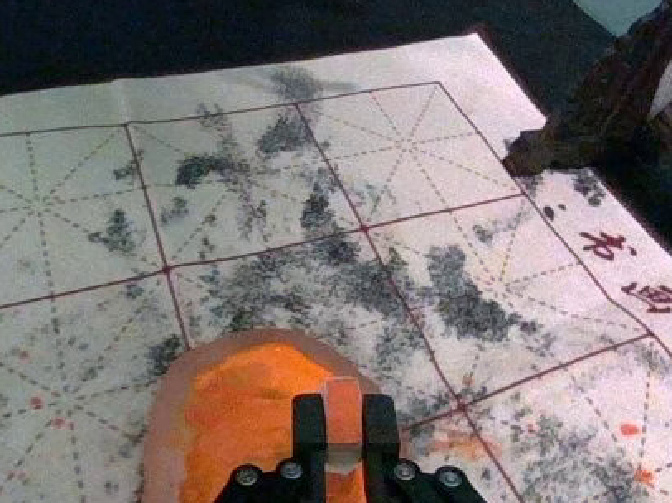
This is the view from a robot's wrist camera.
Prompt: Checking: how far is pixel (297, 52) from my camera right now?
Response: It's roughly 407 mm from the lens.

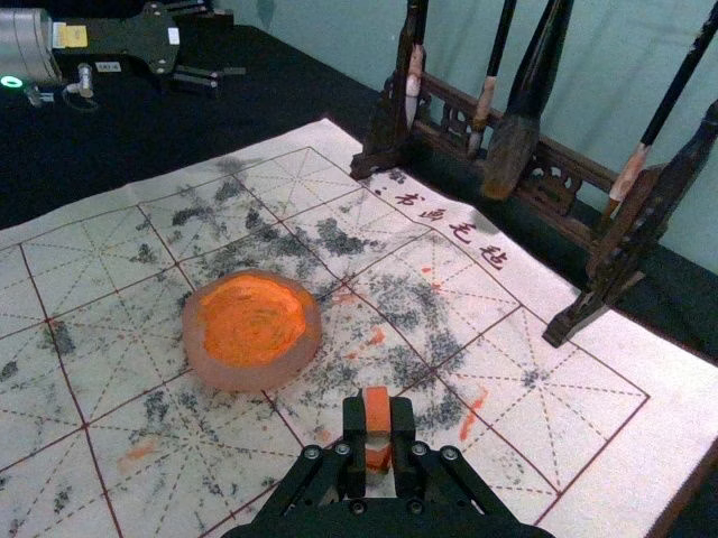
Prompt: Checking: how far is pixel (347, 288) from my camera right now?
Response: It's roughly 348 mm from the lens.

